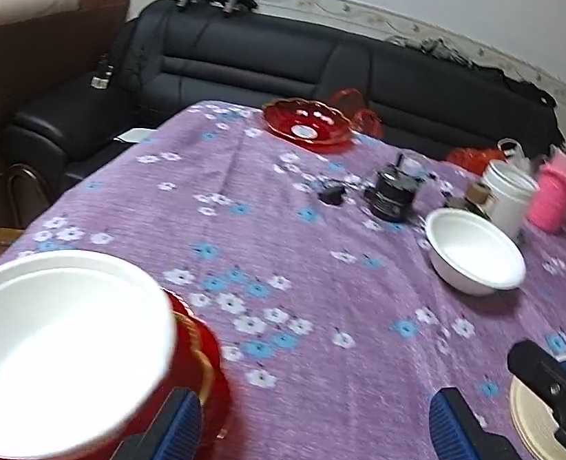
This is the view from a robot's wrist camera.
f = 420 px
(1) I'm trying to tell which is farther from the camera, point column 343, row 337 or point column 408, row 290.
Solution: Point column 408, row 290
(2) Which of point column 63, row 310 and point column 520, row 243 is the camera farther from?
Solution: Point column 520, row 243
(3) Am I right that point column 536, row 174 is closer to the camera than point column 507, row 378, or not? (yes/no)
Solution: No
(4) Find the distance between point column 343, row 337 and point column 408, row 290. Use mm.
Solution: 105 millimetres
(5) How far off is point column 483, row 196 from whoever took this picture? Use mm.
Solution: 502 millimetres
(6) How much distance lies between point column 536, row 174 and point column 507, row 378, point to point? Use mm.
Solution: 1138 millimetres
